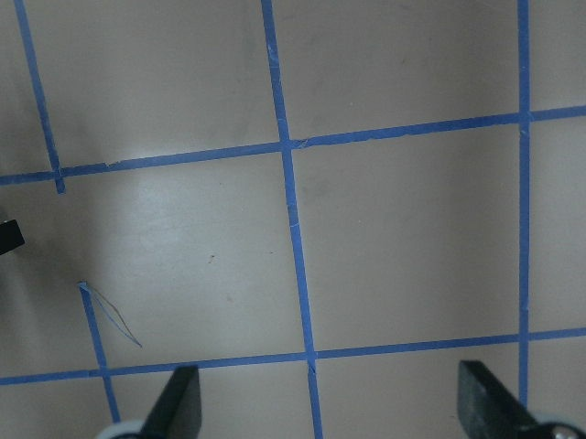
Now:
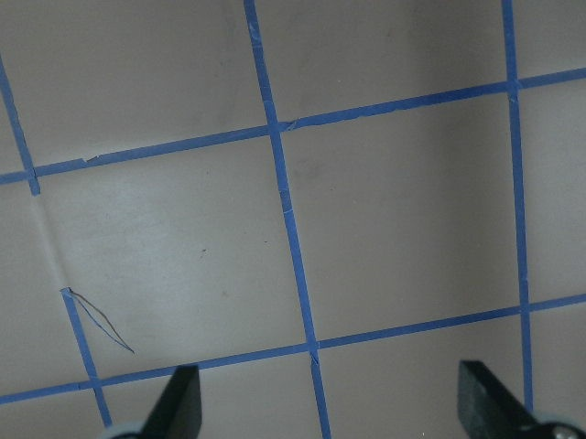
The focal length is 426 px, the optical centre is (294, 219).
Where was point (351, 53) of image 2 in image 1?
[364, 78]
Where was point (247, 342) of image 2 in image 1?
[248, 346]
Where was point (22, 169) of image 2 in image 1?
[50, 169]
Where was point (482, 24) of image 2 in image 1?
[498, 55]
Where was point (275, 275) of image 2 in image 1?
[278, 285]
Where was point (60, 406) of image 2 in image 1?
[71, 390]
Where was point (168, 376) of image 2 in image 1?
[170, 373]
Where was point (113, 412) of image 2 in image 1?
[119, 400]
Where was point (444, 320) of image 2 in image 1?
[441, 342]
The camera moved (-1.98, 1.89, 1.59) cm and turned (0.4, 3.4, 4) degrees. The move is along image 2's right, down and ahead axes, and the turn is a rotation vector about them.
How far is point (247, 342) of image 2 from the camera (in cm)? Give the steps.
In image 1: (248, 346)
Lens distortion: small
With the camera's turn undone = (248, 346) rotated by (-0.4, -3.4, -4) degrees = (231, 354)
Disparity in x = 231 − 247 = -16 px
Pixels from centre = 231 − 294 = -63 px
Depth = (focal length × move right − pixels from centre × move ahead) ÷ disparity = (426 × (-1.98) − (-63) × 1.59) ÷ (-16) = (-843.48 − (-100.17)) ÷ (-16) = -743.31 ÷ (-16) = 46.5 cm
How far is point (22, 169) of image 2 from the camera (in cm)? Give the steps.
In image 1: (50, 169)
Lens distortion: small
With the camera's turn undone = (50, 169) rotated by (-0.4, -3.4, -4) degrees = (12, 189)
Disparity in y = 189 − 169 = 20 px
Pixels from centre = 189 − 219 = -30 px
Depth = (focal length × move down − pixels from centre × move ahead) ÷ disparity = (426 × 1.89 − (-30) × 1.59) ÷ 20 = (805.14 − (-47.7)) ÷ 20 = 852.84 ÷ 20 = 42.6 cm
